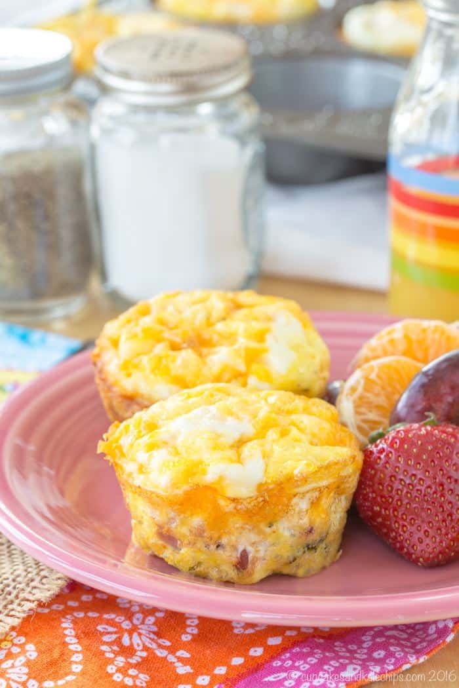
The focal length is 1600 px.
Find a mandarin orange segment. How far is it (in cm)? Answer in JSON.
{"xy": [374, 394], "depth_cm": 46.3}
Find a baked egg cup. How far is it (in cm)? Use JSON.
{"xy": [237, 481], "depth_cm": 41.7}
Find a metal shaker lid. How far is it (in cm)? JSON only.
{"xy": [174, 65], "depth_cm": 55.2}
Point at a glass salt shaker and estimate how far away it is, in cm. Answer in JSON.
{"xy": [176, 164], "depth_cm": 56.4}
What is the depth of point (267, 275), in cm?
63.4
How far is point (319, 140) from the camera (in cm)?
63.9
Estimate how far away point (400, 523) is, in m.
0.431
